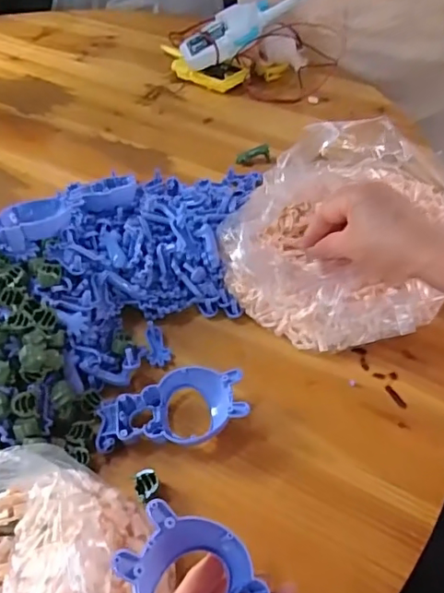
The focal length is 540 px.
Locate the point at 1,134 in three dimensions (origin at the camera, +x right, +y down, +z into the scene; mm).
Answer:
(-286, -209, 707)

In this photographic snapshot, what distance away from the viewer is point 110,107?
0.731 meters

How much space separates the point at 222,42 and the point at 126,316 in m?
0.432

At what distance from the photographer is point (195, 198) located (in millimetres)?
493

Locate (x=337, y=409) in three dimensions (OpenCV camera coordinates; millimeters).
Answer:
(86, 85, 397)

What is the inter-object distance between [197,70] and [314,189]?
1.034 ft

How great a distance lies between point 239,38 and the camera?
0.717 m

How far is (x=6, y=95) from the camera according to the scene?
0.787 metres

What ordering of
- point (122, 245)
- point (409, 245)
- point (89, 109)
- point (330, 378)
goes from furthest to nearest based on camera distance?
point (89, 109)
point (122, 245)
point (330, 378)
point (409, 245)

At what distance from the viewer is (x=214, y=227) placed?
0.466m

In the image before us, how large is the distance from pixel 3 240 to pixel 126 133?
0.301 metres

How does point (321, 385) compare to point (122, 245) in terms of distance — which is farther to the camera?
point (122, 245)

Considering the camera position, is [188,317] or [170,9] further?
[170,9]

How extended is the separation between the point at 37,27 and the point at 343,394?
0.856m

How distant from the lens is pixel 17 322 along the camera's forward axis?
1.298 ft

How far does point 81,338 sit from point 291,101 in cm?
45.4

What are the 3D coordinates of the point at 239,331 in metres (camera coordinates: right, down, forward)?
(0.015, 0.030, 0.454)

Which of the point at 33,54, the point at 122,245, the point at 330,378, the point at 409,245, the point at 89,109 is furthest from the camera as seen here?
the point at 33,54

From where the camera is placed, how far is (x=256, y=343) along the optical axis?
0.444 m

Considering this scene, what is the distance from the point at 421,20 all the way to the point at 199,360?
1.806 feet

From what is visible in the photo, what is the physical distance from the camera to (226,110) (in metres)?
0.711

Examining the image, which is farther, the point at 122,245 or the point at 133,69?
the point at 133,69

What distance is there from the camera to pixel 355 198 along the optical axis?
16.07 inches
